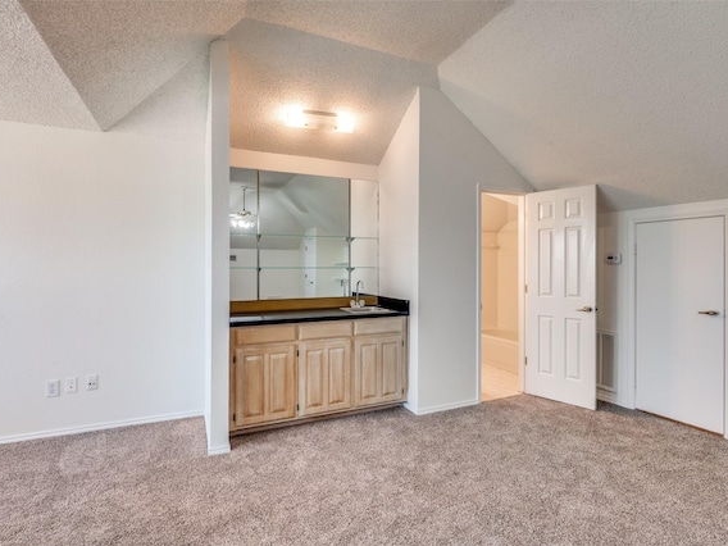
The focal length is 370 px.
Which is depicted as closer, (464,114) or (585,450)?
(585,450)

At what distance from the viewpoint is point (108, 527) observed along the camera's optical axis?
5.73ft

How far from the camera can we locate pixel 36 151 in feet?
8.64

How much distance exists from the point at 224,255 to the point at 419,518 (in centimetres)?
191

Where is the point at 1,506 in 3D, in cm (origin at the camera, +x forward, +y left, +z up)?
(187, 188, -121)

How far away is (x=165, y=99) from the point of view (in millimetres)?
2761

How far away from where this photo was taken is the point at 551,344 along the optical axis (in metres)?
3.62

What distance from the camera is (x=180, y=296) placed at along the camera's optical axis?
3.11 meters

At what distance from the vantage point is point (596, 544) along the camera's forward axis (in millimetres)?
1724

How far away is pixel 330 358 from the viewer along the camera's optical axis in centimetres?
304

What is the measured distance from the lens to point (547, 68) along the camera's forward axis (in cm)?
270

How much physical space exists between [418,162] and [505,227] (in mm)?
3277

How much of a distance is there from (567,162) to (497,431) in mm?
2355

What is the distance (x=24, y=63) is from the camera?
1.93 metres

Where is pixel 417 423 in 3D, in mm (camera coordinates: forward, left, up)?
(3045, -424, -1217)

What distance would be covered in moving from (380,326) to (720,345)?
259 cm

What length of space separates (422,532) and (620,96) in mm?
2951

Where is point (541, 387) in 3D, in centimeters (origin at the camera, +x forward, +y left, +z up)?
(369, -171, -111)

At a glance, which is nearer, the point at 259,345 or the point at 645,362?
the point at 259,345

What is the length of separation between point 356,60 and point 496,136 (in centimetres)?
146
